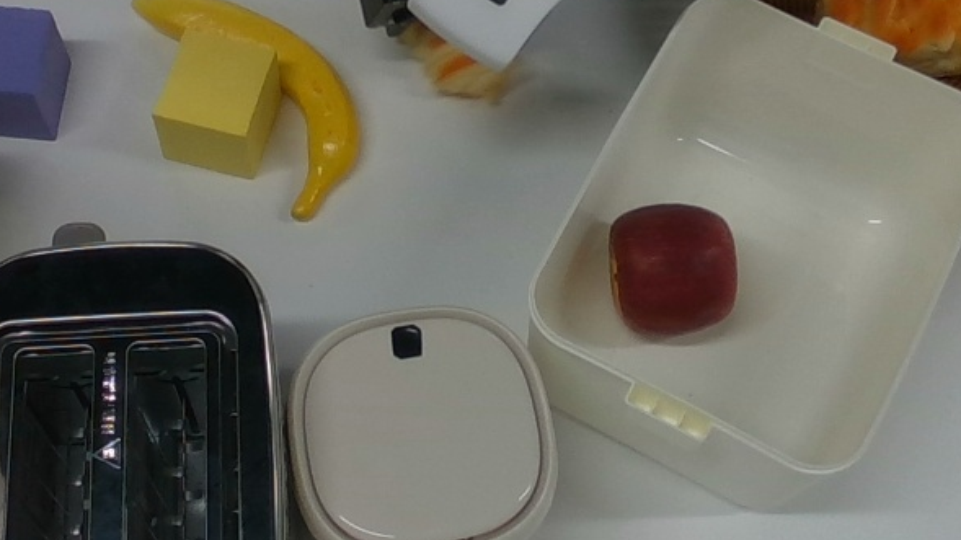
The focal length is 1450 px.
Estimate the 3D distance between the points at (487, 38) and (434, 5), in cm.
3.2
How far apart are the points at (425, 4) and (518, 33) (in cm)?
5.1
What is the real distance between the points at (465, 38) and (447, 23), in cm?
1.2
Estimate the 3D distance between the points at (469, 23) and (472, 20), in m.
0.002
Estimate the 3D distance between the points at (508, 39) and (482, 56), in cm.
1.6
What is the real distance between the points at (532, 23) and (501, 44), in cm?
2.0
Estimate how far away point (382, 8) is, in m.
0.877
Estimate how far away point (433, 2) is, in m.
0.759
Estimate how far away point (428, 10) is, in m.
0.762
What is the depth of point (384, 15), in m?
0.894
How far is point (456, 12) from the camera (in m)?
0.760
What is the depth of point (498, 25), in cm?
76.2
